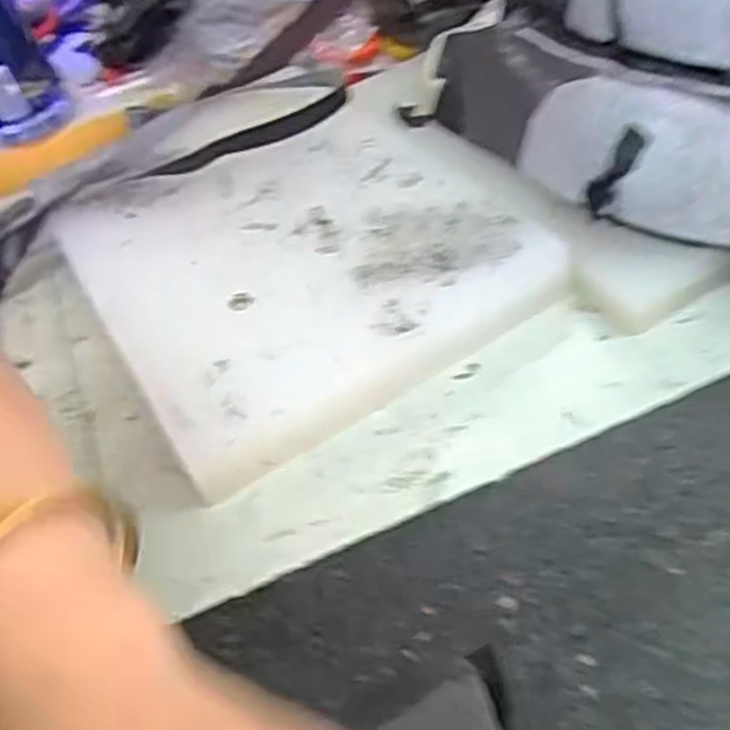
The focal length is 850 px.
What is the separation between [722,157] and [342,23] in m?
0.319

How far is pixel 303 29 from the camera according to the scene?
1.902 feet

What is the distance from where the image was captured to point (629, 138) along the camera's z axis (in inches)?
14.28

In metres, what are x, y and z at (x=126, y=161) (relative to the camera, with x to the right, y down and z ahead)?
(-0.140, -0.121, 0.515)

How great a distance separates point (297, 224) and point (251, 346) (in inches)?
3.52

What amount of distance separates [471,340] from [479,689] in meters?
0.181

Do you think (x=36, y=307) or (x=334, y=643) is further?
(x=36, y=307)

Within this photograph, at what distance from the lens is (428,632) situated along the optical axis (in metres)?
0.278

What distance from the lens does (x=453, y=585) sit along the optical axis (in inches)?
11.32

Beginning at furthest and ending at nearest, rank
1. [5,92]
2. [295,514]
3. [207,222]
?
[5,92], [207,222], [295,514]

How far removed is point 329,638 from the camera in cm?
28.5

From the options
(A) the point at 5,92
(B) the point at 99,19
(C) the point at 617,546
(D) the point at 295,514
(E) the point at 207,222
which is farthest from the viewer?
(B) the point at 99,19

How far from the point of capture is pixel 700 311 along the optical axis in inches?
14.95

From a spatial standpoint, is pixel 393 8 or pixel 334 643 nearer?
pixel 334 643

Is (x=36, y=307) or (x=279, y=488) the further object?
(x=36, y=307)

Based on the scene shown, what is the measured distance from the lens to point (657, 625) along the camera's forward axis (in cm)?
26.0

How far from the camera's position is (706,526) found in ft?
0.910

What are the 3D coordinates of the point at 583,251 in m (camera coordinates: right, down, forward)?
(0.102, -0.053, 0.389)

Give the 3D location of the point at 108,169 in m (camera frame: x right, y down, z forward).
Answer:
(-0.152, -0.117, 0.519)

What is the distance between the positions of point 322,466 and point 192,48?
36.8 centimetres

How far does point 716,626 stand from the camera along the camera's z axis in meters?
0.254

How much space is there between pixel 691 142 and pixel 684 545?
0.178 meters

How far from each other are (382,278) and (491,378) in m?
0.070
